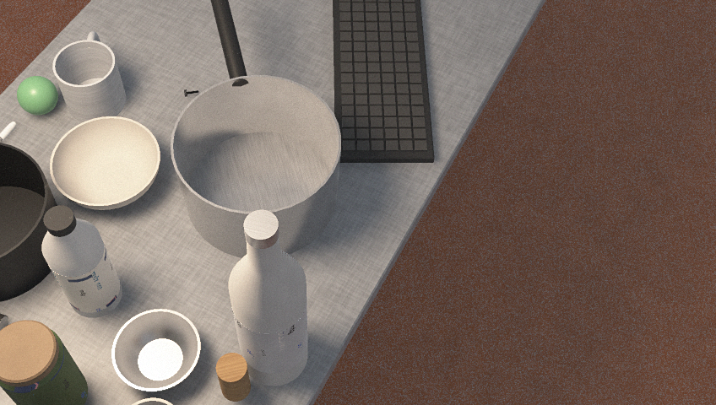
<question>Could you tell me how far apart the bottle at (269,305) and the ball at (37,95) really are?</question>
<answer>about 51.4 centimeters</answer>
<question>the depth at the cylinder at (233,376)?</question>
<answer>about 94.0 centimeters</answer>
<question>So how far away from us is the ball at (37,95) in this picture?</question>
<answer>about 114.7 centimeters</answer>
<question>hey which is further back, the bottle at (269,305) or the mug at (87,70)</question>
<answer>the mug</answer>
